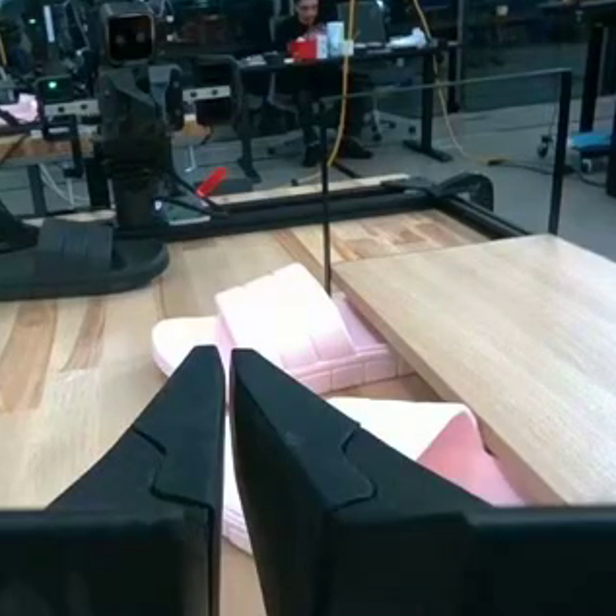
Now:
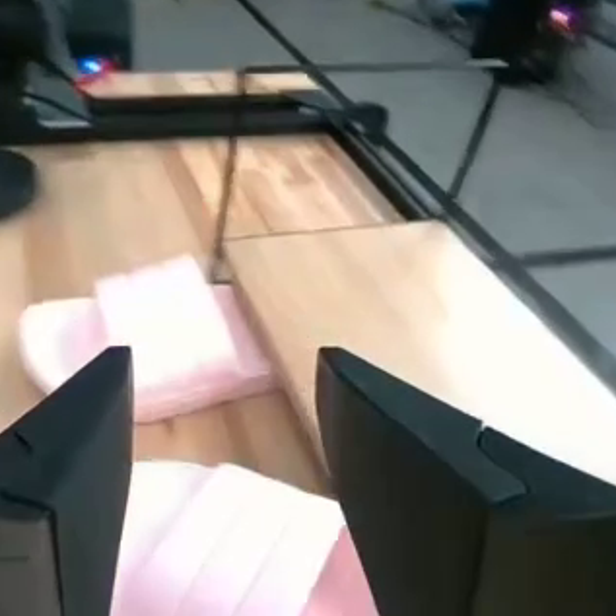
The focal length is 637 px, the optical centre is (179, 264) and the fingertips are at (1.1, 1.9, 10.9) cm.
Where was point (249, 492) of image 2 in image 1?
[358, 411]
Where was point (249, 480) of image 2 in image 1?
[357, 404]
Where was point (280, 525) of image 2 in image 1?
[387, 424]
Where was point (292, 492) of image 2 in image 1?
[399, 404]
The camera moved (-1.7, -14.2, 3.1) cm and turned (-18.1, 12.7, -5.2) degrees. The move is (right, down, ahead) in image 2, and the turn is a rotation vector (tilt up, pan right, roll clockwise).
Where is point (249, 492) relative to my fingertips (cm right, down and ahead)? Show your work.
In image 1: (358, 411)
Lens distortion: small
Without the rotation = (358, 411) rotated by (18.1, -12.7, 5.2) degrees = (205, 213)
Shift in y = 213 − 492 = -279 px
Pixels from centre = 213 − 264 = -51 px
Depth = (focal length × move down − pixels from centre × move ahead) ÷ shift = (637 × (-14.2) − (-51) × 3.1) ÷ (-279) = (-9045.4 − (-158.1)) ÷ (-279) = -8887.3 ÷ (-279) = 31.9 cm
Right of the camera = (x − centre x) × depth ÷ focal length = (249 − 179) × 31.9 ÷ 637 = 3.5 cm
Down from the camera = (y − centre y) × depth ÷ focal length = (492 − 264) × 31.9 ÷ 637 = 11.4 cm
Offset = (right, down, depth) − fingertips = (3.5, 11.4, 31.9) − (1.1, 1.9, 10.9) = (2.4, 9.5, 21.0) cm
If I closed now, would that point be between the fingertips? no
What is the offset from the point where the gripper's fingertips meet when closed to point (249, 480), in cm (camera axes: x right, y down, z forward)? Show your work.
In image 1: (357, 404)
Lens distortion: small
Without the rotation = (357, 404) rotated by (18.1, -12.7, 5.2) degrees = (205, 207)
Shift in y = 207 − 480 = -273 px
Pixels from centre = 207 − 264 = -57 px
Depth = (focal length × move down − pixels from centre × move ahead) ÷ shift = (637 × (-14.2) − (-57) × 3.1) ÷ (-273) = (-9045.4 − (-176.7)) ÷ (-273) = -8868.7 ÷ (-273) = 32.5 cm
Right of the camera = (x − centre x) × depth ÷ focal length = (249 − 179) × 32.5 ÷ 637 = 3.6 cm
Down from the camera = (y − centre y) × depth ÷ focal length = (480 − 264) × 32.5 ÷ 637 = 11.0 cm
Offset = (right, down, depth) − fingertips = (3.6, 11.0, 32.5) − (1.1, 1.9, 10.9) = (2.5, 9.1, 21.6) cm
If I closed now, would that point be between the fingertips? no
